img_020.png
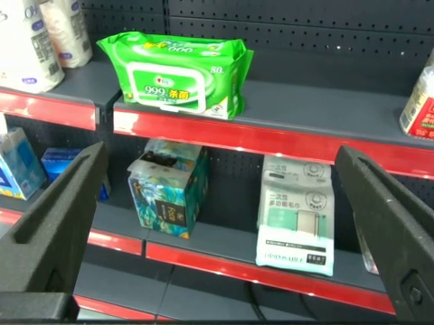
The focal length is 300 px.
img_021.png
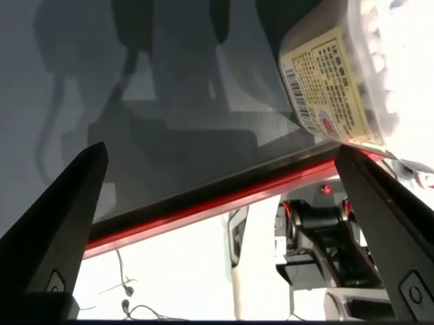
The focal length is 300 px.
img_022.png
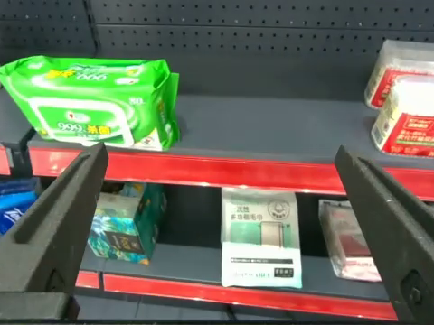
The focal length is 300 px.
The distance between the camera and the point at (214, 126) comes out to 420 millimeters.
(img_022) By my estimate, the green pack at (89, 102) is 319 millimeters from the camera.
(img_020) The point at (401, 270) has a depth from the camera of 90 millimeters.
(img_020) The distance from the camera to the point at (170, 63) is 393 millimeters.
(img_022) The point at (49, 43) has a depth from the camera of 586 millimeters.
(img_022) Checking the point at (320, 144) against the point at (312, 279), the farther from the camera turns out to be the point at (312, 279).
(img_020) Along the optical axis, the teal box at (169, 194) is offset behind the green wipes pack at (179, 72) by 240 millimeters.
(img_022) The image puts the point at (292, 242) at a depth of 661 millimeters.
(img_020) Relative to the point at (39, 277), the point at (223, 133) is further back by 380 millimeters.
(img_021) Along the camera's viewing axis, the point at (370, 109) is 81 millimeters out.
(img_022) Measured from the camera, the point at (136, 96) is 313 millimeters away.
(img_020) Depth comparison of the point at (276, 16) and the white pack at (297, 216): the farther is the white pack at (297, 216).
